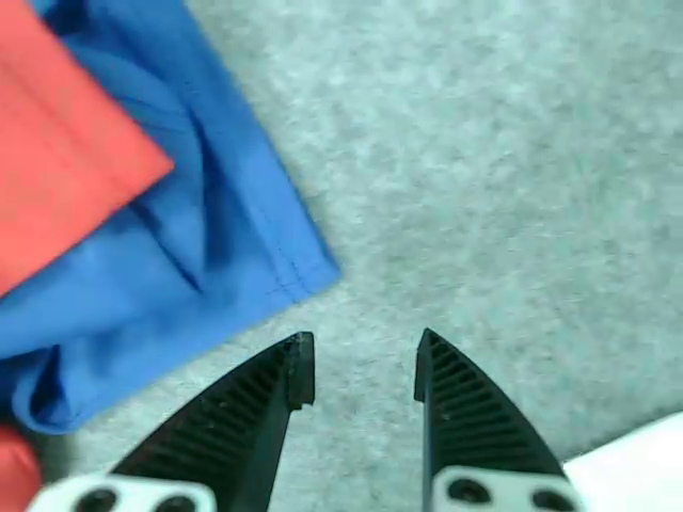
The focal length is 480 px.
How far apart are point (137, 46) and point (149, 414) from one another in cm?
12.3

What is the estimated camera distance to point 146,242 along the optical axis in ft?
0.43

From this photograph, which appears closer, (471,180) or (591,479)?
(471,180)

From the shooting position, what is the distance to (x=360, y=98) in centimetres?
15.0

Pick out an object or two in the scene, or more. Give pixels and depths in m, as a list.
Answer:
- red shirt (64, 181): 0.112 m
- blue shirt (183, 245): 0.136 m

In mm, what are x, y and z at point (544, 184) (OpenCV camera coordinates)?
(68, -21, 155)

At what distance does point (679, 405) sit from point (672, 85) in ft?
0.36

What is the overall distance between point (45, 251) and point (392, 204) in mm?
98

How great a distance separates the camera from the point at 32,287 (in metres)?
0.12

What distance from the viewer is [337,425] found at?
176 mm

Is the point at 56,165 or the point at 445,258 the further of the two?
the point at 445,258

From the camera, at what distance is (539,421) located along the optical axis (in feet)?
0.57

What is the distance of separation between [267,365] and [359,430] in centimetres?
7.8

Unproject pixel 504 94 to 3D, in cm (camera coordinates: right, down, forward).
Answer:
(5.3, -4.8, 14.9)

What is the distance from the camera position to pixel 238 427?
0.302 feet

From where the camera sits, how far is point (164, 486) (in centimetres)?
7.4

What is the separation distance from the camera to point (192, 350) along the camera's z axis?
0.16 metres

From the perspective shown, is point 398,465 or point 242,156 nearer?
point 242,156
